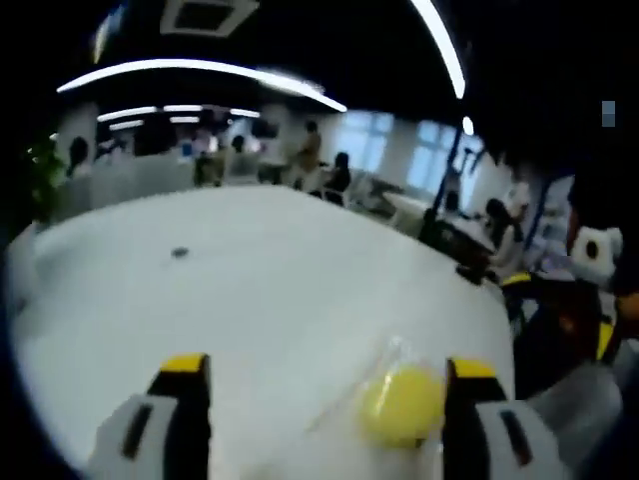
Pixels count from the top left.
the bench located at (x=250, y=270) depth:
34.7 centimeters
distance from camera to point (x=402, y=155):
374.4 centimeters
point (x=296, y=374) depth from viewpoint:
19.5 centimeters
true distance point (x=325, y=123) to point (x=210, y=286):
541.8 centimeters
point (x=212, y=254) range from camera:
35.9 centimeters
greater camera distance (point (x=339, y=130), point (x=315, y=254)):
point (x=339, y=130)
